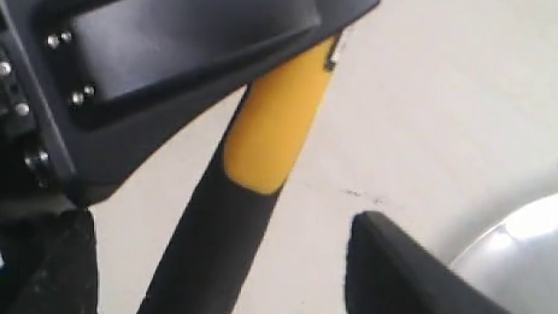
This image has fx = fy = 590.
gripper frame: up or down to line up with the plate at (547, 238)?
down

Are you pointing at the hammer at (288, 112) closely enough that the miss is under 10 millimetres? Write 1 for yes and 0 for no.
0

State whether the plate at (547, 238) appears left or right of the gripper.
right

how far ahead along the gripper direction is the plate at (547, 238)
roughly 215 millimetres

